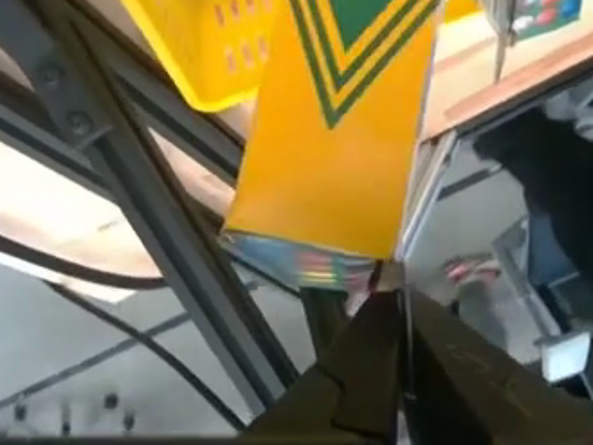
Would point (523, 103) be farther from the viewpoint than point (123, 54)?
1. No
2. Yes
Answer: 2.
From where this photo was taken, how far away is point (249, 310)?
1. 1.1 inches
2. 4.8 inches
3. 10.1 inches
4. 2.3 inches
Answer: 3.
how far away is point (237, 154) from point (72, 80)
1. 4.7 inches
2. 2.2 inches
Answer: 1.
Quick one: depth of point (72, 80)?
1. 8.8 inches
2. 2.7 inches
3. 4.9 inches
Answer: 1.
Please report the distance between the lens and point (237, 154).
1. 6.3 inches
2. 1.4 inches
3. 3.0 inches
4. 13.0 inches
Answer: 4.
camera-to-point (89, 391) minus camera-to-point (177, 110)?
1. 100.0 inches
2. 31.7 inches
3. 177.6 inches
4. 56.3 inches
Answer: 1.
For the log: distance between point (249, 310) and point (123, 54)?
1. 5.0 inches
2. 2.9 inches
3. 1.6 inches
4. 8.6 inches
Answer: 1.
